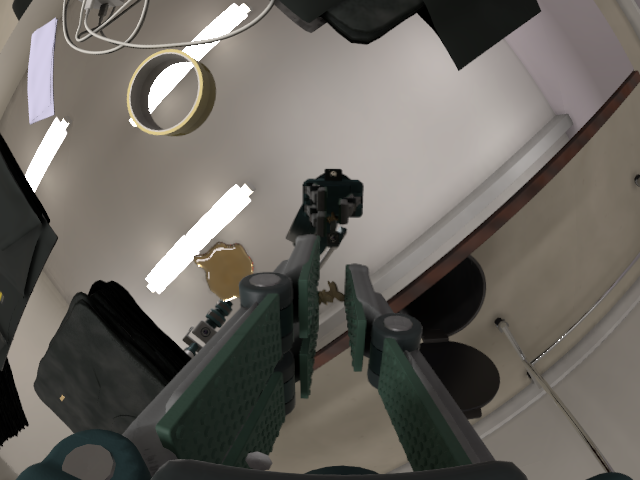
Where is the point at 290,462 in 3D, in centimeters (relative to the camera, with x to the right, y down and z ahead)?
(-14.9, 112.7, 138.6)

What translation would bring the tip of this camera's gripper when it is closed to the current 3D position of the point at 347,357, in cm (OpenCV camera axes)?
(9.9, 42.0, 102.7)

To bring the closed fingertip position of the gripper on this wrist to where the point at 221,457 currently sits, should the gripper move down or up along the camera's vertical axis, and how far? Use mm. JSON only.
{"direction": "down", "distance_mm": 22}

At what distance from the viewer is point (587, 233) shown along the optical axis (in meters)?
1.03

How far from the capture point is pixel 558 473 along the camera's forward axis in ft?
2.54

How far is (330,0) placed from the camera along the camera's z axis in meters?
0.24

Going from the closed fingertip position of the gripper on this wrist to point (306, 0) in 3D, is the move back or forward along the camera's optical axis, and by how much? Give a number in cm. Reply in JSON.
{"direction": "forward", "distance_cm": 6.4}

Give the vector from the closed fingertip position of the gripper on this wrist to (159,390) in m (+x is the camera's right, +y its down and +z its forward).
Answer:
(-0.196, 0.145, 0.152)

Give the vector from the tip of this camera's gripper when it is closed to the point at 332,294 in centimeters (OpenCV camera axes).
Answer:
(0.1, 0.0, 2.0)

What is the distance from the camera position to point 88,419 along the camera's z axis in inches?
14.07

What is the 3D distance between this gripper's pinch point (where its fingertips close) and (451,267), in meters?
0.18

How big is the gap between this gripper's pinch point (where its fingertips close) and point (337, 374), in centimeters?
116.5

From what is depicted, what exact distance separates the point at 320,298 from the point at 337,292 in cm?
1.1

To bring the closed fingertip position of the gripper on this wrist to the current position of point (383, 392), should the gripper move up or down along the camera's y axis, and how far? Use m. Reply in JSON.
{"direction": "down", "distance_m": 0.024}

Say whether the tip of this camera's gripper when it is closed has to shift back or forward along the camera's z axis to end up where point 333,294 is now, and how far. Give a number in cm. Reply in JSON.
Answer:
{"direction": "forward", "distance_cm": 1.9}

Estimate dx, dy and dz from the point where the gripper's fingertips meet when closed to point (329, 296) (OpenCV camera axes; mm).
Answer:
(-1, 1, 17)

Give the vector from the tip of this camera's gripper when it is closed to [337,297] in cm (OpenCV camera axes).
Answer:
(0.4, 0.2, 1.7)

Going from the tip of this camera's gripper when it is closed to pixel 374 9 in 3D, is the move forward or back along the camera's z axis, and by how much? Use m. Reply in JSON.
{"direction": "forward", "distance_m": 0.068}
